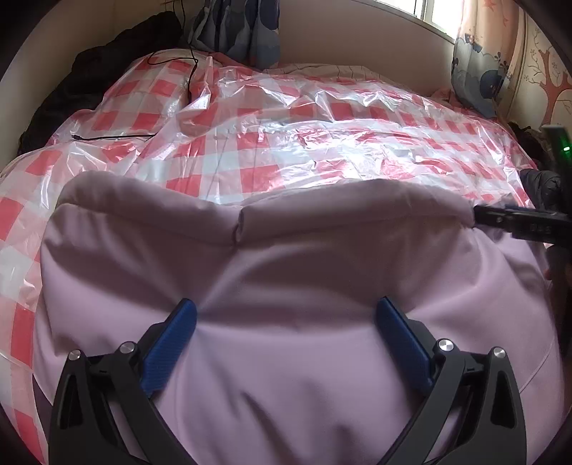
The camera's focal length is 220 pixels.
> Between the crinkly red-and-white checked plastic sheet located at column 322, row 143 and the surface at column 158, row 279, which is nearer the lens? Tell me briefly.
The surface at column 158, row 279.
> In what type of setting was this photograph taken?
An indoor room with a window
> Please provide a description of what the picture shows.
The picture shows a puffy lilac padded item lying on a checked plastic sheet, with black gripper fingers bearing blue pads in the foreground and curtains in the background.
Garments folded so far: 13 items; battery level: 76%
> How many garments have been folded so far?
13 items
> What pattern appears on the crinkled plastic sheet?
The plastic sheet bears a red-and-white checked pattern.
> From the camera, how far is the lilac padded jacket located at column 304, row 358? Roughly is fine. Tell me briefly.
Somewhere near 10 centimeters.
> For this image, determine the depth of the surface at column 131, row 212. Roughly is fine. Tell me briefly.
Looks like 12 centimeters.
